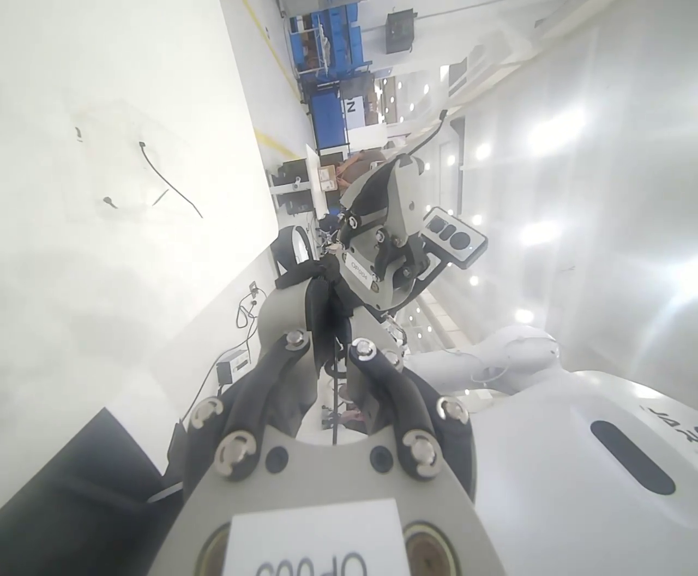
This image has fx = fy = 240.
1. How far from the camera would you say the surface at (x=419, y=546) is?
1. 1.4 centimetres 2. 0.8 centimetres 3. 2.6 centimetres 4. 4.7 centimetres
4. 4.7 centimetres
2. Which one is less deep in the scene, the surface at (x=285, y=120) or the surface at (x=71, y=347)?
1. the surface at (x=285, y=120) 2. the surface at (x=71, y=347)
2. the surface at (x=71, y=347)
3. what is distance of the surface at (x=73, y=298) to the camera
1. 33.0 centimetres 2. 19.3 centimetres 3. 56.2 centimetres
2. 19.3 centimetres
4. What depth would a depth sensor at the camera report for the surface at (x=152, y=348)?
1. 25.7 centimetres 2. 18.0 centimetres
1. 25.7 centimetres
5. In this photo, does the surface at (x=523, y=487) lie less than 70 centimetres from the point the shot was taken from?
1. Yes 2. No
1. Yes
